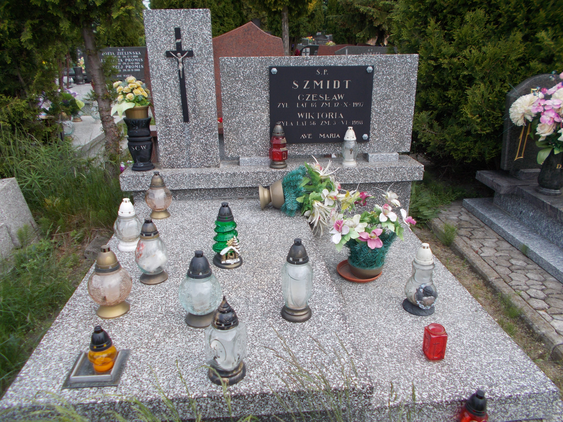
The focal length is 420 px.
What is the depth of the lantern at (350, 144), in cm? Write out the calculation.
Edges: (349, 126), (349, 166)
Physical size: about 27.5 cm
Size in the image = 166 - 126 = 40 px
Distance = focal length * physical size / size in the image = 420 * 27.5 / 40 = 288.8 cm
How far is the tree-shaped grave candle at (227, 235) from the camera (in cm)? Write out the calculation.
Edges: (223, 202), (234, 268)
Physical size: about 31.6 cm
Size in the image = sqrt((234 - 223)^2 + (268 - 202)^2) = 67 px
Distance = focal length * physical size / size in the image = 420 * 31.6 / 67 = 198.1 cm
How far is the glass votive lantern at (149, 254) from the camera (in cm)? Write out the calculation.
Edges: (145, 218), (158, 283)
Physical size: about 29.5 cm
Size in the image = sqrt((158 - 145)^2 + (283 - 218)^2) = 66 px
Distance = focal length * physical size / size in the image = 420 * 29.5 / 66 = 187.7 cm
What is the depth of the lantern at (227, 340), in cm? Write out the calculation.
Edges: (225, 298), (225, 380)
Physical size: about 25.1 cm
Size in the image = 380 - 298 = 82 px
Distance = focal length * physical size / size in the image = 420 * 25.1 / 82 = 128.6 cm
